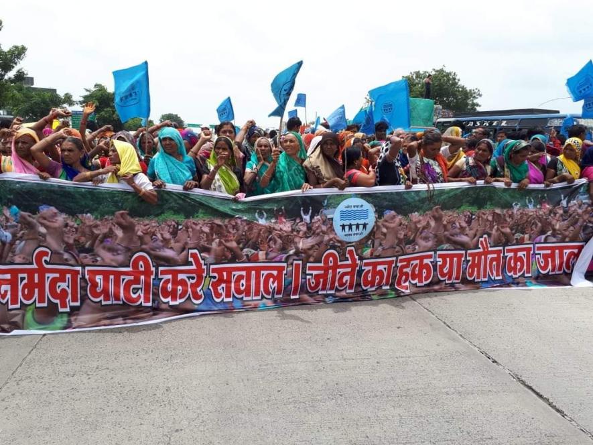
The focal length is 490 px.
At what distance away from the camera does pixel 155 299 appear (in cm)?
438

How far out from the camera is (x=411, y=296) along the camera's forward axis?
5.12 meters

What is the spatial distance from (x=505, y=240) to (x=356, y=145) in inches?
78.2

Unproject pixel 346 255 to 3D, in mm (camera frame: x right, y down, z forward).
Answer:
(498, 329, 4906)

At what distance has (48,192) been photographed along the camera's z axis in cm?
408

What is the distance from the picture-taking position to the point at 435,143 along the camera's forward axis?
5207 millimetres

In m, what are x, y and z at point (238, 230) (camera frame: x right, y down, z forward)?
(-0.54, 0.08, 4.57)

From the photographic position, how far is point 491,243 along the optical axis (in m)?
5.46

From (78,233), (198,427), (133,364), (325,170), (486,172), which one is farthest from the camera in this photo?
(486,172)

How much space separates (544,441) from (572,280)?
3541 mm

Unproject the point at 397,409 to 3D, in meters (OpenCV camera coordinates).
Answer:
(0.62, 1.14, 3.03)

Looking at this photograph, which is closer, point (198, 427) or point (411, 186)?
point (198, 427)

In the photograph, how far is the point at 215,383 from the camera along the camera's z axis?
3.29 meters

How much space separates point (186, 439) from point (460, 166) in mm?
4438

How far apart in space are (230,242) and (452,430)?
249 cm

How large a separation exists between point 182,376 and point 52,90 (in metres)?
81.0

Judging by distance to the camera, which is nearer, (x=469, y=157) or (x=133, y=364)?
(x=133, y=364)

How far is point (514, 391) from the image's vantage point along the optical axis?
10.8 ft

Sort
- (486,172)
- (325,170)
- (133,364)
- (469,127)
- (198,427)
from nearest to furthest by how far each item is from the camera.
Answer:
(198,427), (133,364), (325,170), (486,172), (469,127)

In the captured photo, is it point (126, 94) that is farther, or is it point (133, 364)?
point (126, 94)

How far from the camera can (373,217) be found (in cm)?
496

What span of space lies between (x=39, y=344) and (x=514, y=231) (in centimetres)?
484

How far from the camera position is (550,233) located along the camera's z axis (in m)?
5.73
